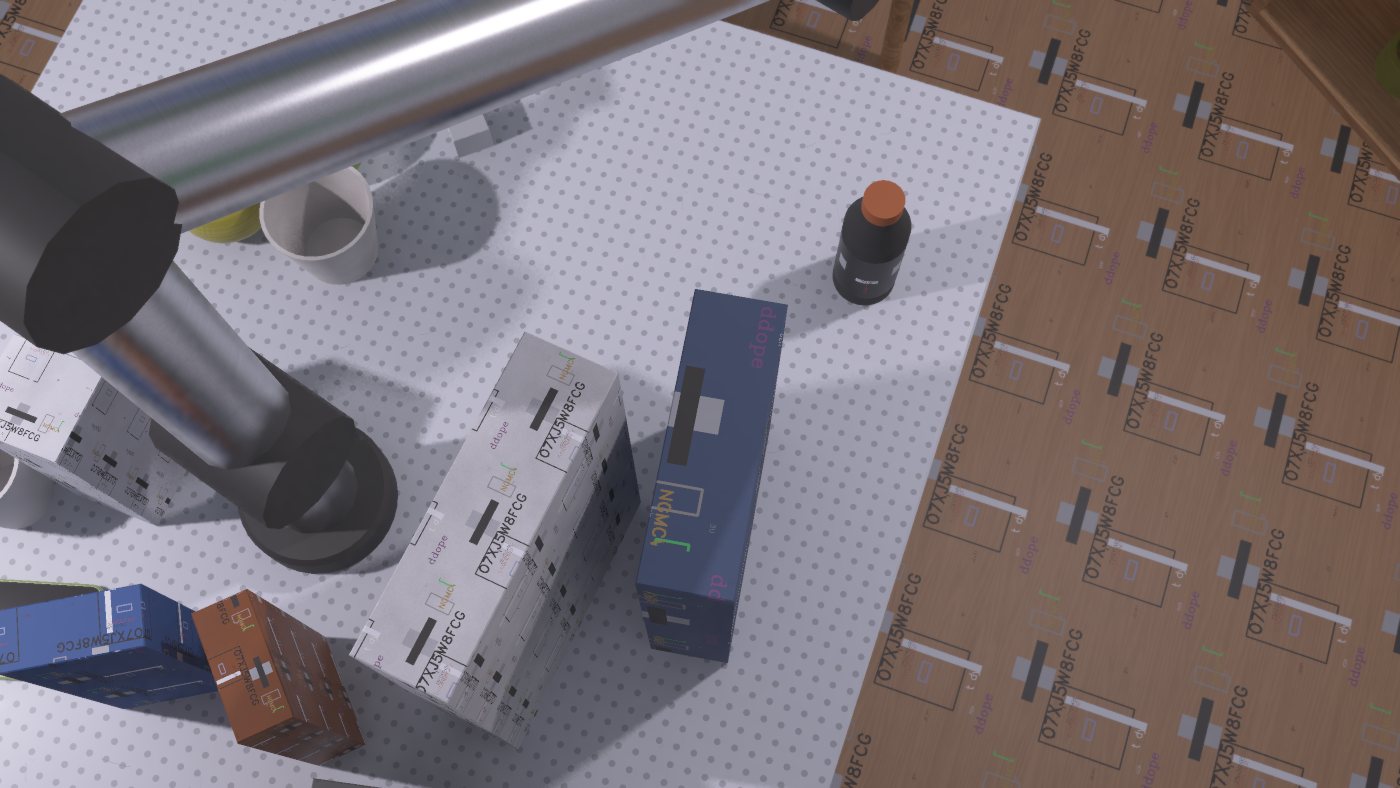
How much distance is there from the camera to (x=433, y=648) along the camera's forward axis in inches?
29.91

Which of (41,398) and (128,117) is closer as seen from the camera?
(128,117)

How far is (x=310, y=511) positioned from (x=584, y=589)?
198mm

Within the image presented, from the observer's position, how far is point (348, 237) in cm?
115.9

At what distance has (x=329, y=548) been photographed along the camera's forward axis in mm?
1047

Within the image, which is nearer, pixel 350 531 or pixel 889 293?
pixel 350 531

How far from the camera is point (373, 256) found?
1143 mm

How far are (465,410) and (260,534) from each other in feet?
0.58

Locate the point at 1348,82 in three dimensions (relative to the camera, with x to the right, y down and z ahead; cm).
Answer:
(91.7, -44.0, 203.5)

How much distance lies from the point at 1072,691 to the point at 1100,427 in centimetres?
34.8

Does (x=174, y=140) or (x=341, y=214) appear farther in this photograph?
(x=341, y=214)

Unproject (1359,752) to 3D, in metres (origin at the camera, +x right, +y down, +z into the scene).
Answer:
(0.807, 0.439, 1.761)

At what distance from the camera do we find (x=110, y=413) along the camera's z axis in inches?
37.87

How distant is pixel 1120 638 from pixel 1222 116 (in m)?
0.77

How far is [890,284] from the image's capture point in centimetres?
112.0

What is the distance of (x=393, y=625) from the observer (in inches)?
30.07

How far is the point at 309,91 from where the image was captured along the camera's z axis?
0.65 metres
